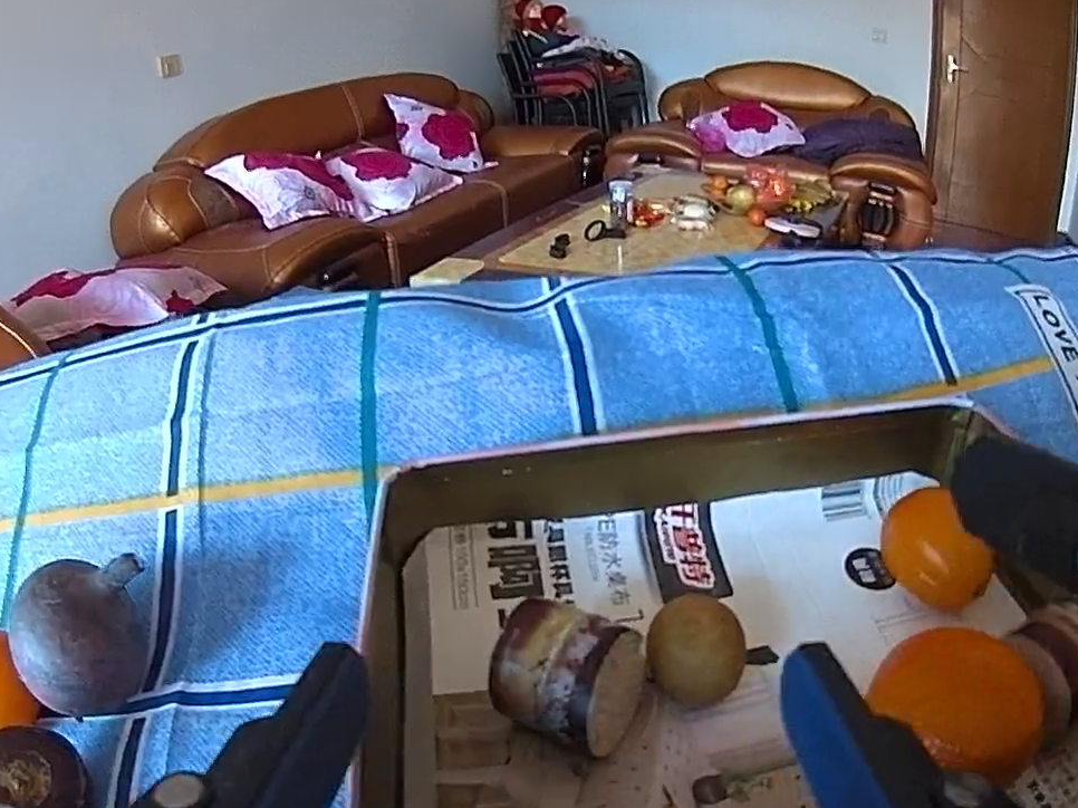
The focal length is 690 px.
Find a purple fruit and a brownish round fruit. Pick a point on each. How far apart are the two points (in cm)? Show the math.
Purple fruit: at (78, 637), depth ≈ 15.3 cm
Brownish round fruit: at (696, 648), depth ≈ 16.6 cm
Offset across the image ≈ 17.1 cm
Depth offset = 16.6 - 15.3 = 1.3 cm
Total distance = √(offset across the image² + depth offset²) = √(17.1² + 1.3²) = 17.1 cm
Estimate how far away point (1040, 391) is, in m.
0.247
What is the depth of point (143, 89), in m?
1.807
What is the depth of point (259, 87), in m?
2.266
